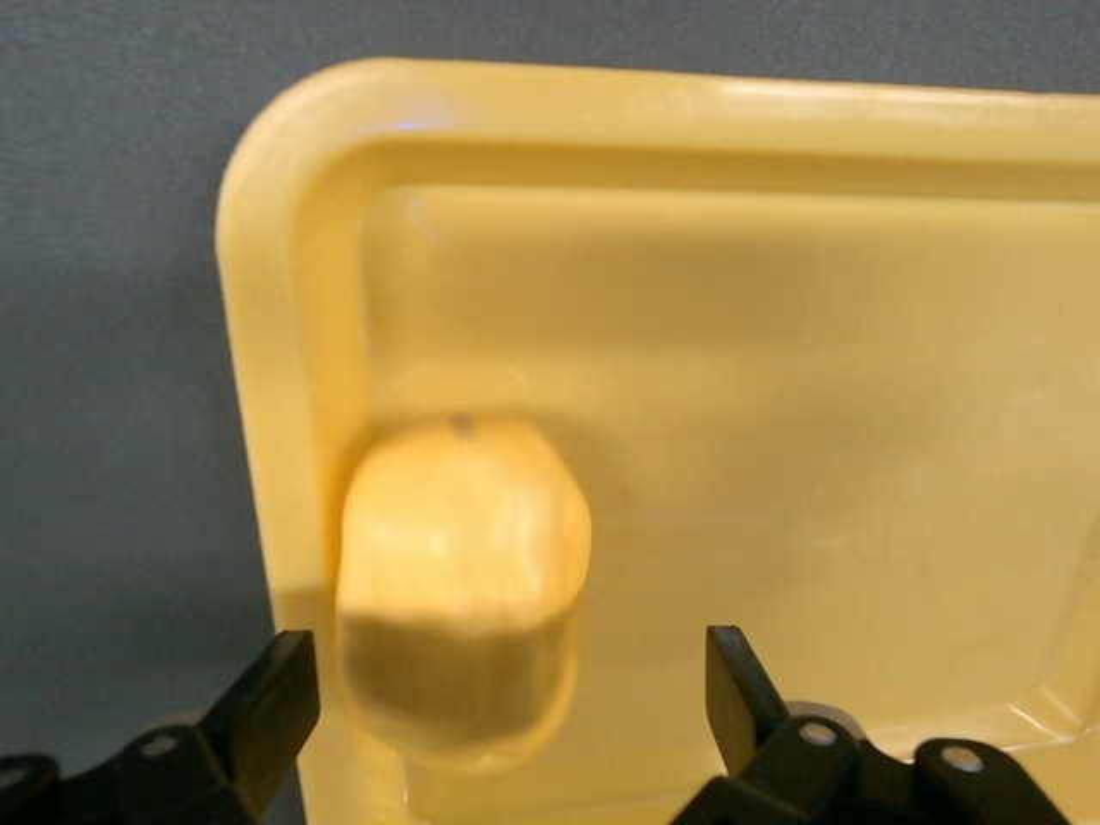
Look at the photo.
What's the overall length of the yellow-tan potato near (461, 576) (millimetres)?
about 88 millimetres
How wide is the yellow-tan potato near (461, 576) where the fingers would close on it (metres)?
about 0.058 metres
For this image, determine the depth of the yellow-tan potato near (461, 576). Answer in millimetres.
about 153 millimetres
